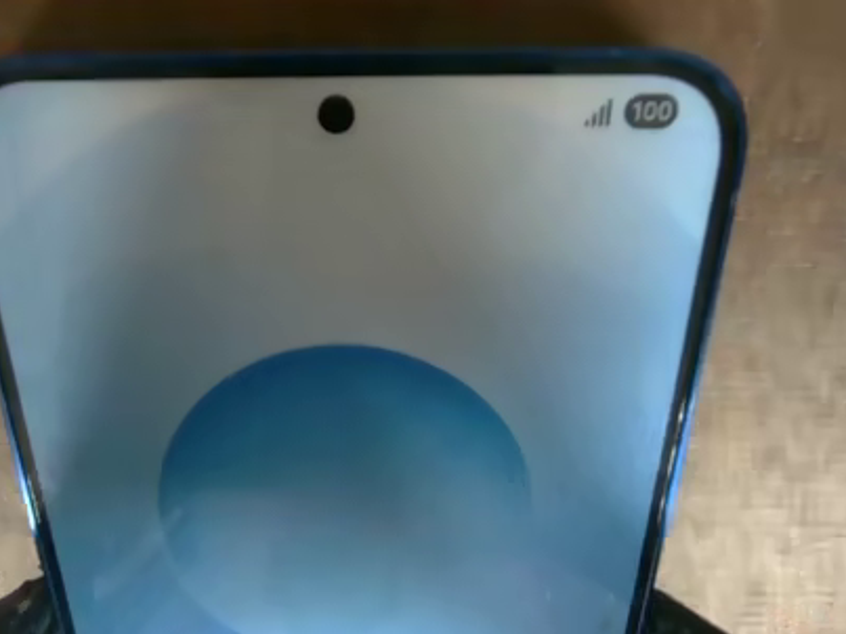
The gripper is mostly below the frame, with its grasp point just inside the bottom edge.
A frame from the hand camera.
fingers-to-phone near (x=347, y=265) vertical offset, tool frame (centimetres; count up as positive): 5.3
